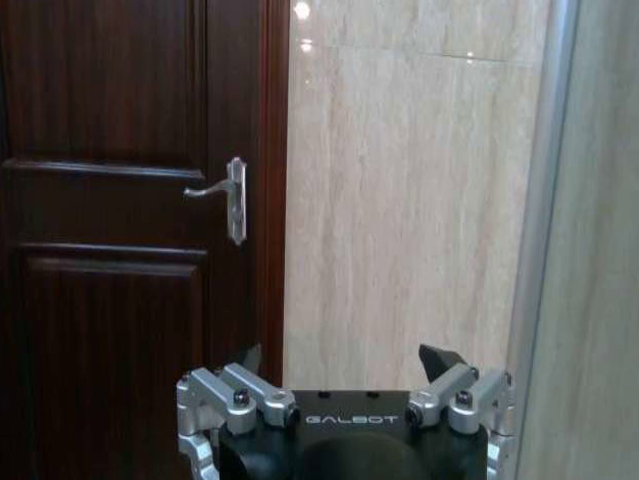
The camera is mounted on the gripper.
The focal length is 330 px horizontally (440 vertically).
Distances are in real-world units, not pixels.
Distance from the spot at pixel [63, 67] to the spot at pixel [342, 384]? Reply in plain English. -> A straight line from the spot at pixel [342, 384] to the spot at pixel [63, 67] would be 798 mm long.
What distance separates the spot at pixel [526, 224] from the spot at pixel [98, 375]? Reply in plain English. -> The actual distance between the spot at pixel [526, 224] and the spot at pixel [98, 375] is close to 1025 mm.
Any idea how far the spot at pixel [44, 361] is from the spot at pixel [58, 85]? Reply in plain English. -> The spot at pixel [58, 85] lies at a distance from the spot at pixel [44, 361] of about 489 mm.
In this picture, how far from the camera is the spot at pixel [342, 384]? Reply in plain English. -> Measured from the camera, the spot at pixel [342, 384] is 725 mm away.
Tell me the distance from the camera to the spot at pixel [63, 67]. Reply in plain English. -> From where the picture was taken, the spot at pixel [63, 67] is about 722 mm away.
